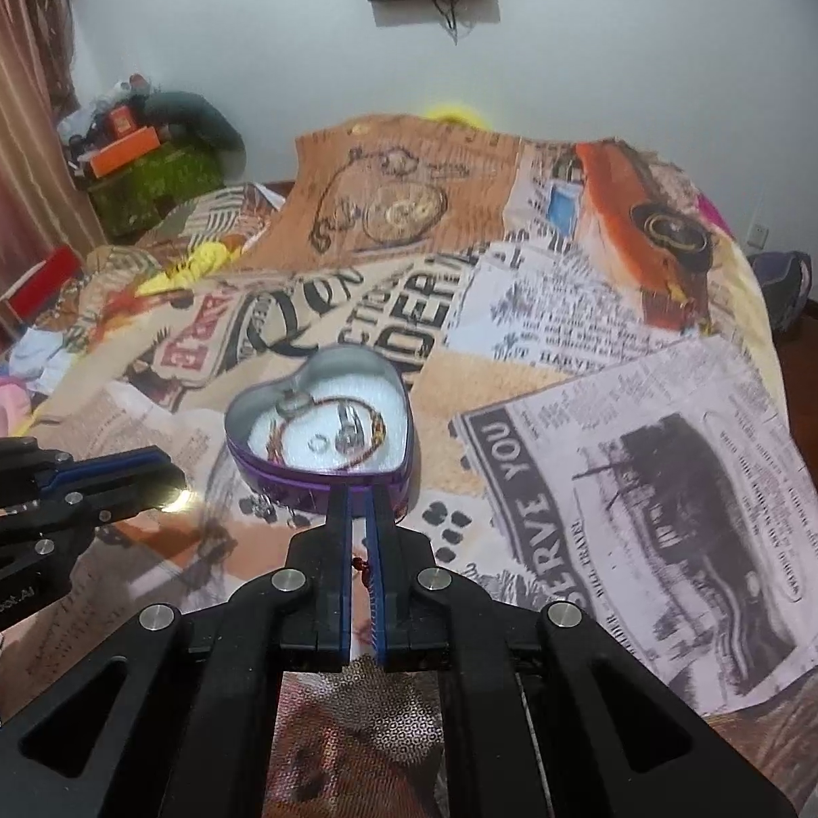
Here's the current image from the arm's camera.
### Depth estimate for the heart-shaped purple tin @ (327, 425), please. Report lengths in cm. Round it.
22 cm

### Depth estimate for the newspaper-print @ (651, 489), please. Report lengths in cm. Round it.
17 cm

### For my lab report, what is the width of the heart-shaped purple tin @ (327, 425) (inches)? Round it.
4 in

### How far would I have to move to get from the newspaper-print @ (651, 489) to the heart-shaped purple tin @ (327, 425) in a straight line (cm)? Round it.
18 cm

